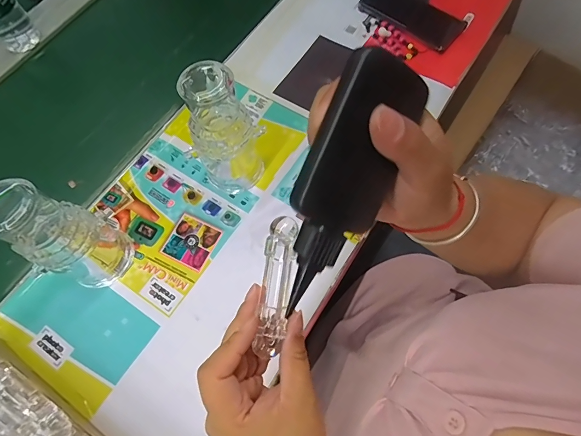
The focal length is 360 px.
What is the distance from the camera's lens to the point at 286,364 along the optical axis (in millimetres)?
235

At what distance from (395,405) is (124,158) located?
1.615 ft

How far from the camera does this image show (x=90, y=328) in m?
0.431

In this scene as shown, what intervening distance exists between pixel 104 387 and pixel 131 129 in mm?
377

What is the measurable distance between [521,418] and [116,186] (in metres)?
0.502

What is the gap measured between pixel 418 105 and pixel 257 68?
50.1 centimetres

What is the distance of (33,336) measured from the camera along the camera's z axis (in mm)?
429

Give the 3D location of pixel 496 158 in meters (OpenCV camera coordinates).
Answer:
(0.436, -0.125, 0.764)

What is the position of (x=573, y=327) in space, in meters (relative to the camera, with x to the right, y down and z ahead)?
(0.184, 0.071, 0.235)

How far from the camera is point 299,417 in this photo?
230mm

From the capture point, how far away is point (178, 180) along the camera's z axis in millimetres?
504

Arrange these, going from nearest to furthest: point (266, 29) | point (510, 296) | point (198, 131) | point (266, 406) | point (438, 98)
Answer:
point (266, 406)
point (510, 296)
point (198, 131)
point (438, 98)
point (266, 29)

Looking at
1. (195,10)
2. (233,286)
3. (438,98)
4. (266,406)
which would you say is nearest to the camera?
(266,406)

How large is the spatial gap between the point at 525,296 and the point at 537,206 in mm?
105

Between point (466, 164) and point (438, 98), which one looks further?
point (466, 164)

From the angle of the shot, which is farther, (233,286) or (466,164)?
(466,164)

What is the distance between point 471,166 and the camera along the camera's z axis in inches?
29.78

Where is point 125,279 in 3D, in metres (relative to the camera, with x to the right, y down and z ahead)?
(-0.207, 0.077, 0.452)

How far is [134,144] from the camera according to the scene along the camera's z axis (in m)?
0.566

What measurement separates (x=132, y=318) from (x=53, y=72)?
0.474 meters

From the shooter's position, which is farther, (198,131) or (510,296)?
(198,131)

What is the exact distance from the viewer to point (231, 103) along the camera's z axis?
1.247 ft

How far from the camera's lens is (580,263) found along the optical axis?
0.908 feet
